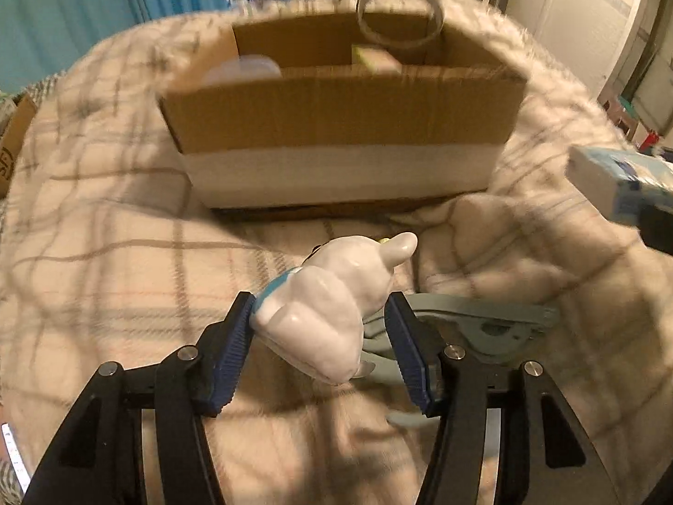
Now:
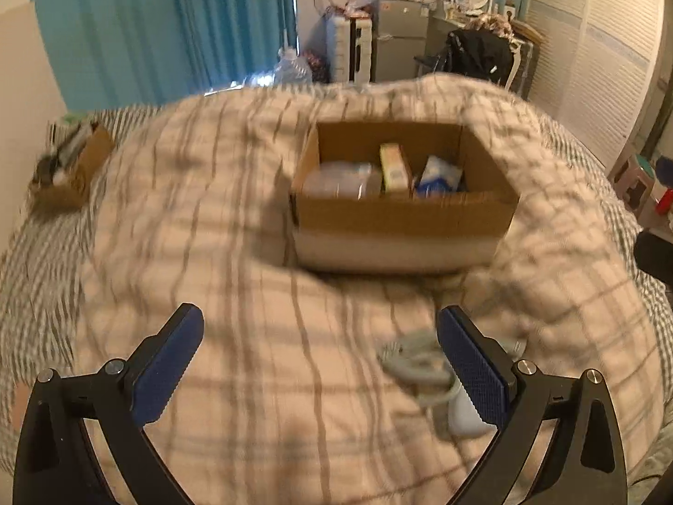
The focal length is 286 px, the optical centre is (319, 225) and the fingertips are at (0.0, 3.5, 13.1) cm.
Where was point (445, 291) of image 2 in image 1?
[425, 229]
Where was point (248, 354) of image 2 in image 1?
[95, 354]
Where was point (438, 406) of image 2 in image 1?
[426, 428]
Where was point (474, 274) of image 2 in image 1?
[468, 201]
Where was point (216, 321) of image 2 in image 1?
[66, 304]
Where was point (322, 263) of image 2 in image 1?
[228, 201]
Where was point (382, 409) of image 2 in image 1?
[332, 429]
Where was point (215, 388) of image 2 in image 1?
[47, 407]
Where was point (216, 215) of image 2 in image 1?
[100, 158]
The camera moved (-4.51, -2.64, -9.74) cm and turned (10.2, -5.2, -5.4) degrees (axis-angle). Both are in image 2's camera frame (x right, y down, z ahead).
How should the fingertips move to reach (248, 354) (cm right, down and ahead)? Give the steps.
Same point in image 1: (95, 354)
Lens distortion: too large to triangulate
Depth by eye ≈ 18.3 cm
Right of the camera ≈ -5.0 cm
Down from the camera ≈ 9.1 cm
Offset = (right, down, depth) - fingertips = (-5.0, 9.1, 18.3) - (0.0, 3.5, 13.1) = (-5.0, 5.6, 5.2) cm
Between the fingers? no
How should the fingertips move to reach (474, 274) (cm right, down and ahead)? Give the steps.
Same point in image 1: (468, 201)
Lens distortion: too large to triangulate
Depth by eye ≈ 25.0 cm
Right of the camera ≈ 15.3 cm
Down from the camera ≈ 4.9 cm
Offset = (right, down, depth) - fingertips = (15.3, 4.9, 25.0) - (0.0, 3.5, 13.1) = (15.3, 1.4, 11.9) cm
Between the fingers? no
